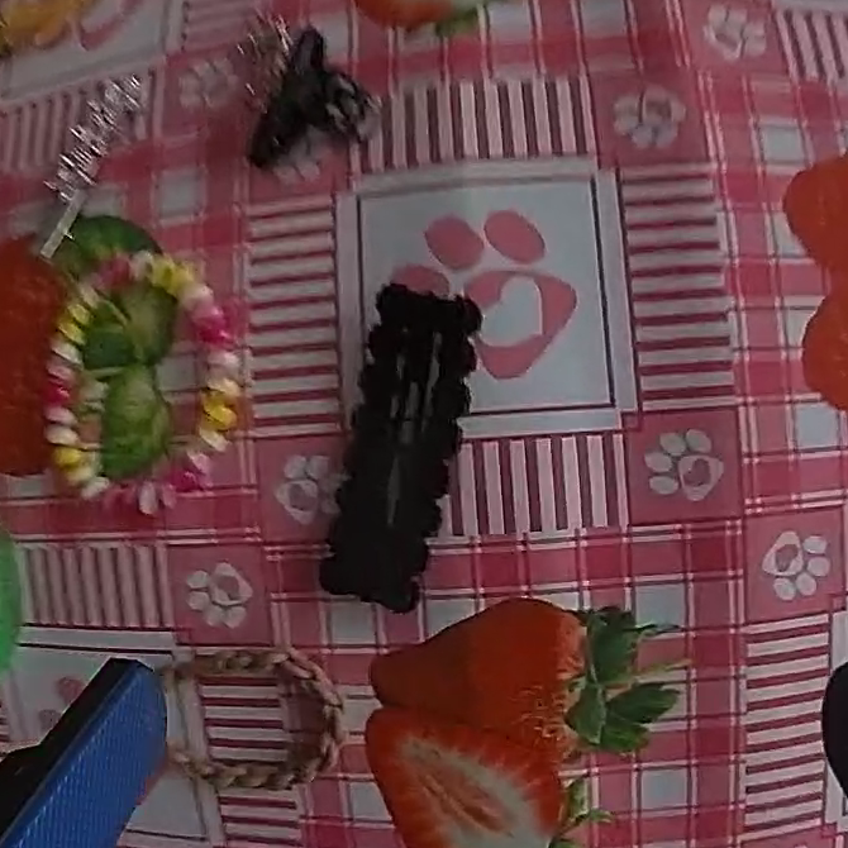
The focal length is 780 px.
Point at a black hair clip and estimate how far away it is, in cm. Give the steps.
Location: (409, 385)
Edge pixels: (372, 602), (433, 294)
Apparent size = sqrt((433 - 372)^2 + (602 - 294)^2) = 314 px
Physical size: about 7.9 cm
Distance from the camera = focal length * physical size / apparent size = 780 * 7.9 / 314 = 19.6 cm
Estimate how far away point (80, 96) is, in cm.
20.9
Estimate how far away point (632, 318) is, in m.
0.20
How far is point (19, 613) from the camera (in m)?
0.20
